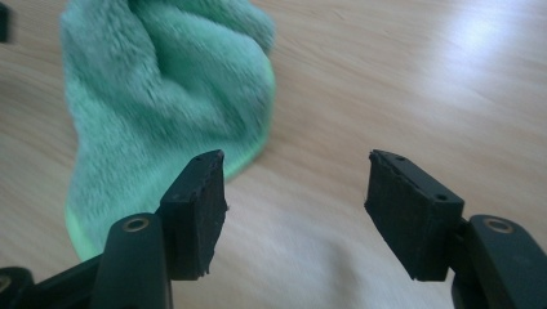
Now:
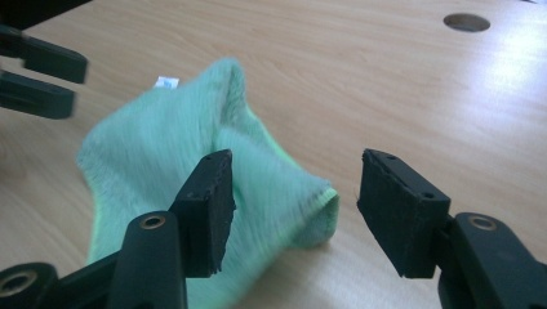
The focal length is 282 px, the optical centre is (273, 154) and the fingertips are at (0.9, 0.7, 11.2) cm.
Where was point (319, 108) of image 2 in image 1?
[290, 73]
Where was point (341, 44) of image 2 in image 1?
[313, 1]
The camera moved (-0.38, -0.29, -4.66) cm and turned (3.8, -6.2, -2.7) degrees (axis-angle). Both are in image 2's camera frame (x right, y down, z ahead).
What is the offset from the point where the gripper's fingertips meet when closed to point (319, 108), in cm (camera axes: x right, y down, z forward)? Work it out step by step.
Same point in image 1: (290, 73)
Lens distortion: small
Without the rotation = (290, 73) rotated by (-3.8, 6.2, 2.7) degrees = (324, 94)
Parallax in y = 94 − 108 = -14 px
Pixels from centre = 94 − 154 = -60 px
Depth = (focal length × move down − pixels from centre × move ahead) / parallax = (282 × (-0.29) − (-60) × (-4.66)) / (-14) = (-81.78 − 279.6) / (-14) = -361.38 / (-14) = 25.8 cm
Right of the camera = (x − centre x) × depth / focal length = (319 − 273) × 25.8 / 282 = 4.2 cm
Down from the camera = (y − centre y) × depth / focal length = (108 − 154) × 25.8 / 282 = -4.2 cm
Offset = (right, down, depth) − fingertips = (4.2, -4.2, 25.8) − (0.9, 0.7, 11.2) = (3.3, -4.9, 14.6) cm
If I closed now, would that point be between the fingertips? no
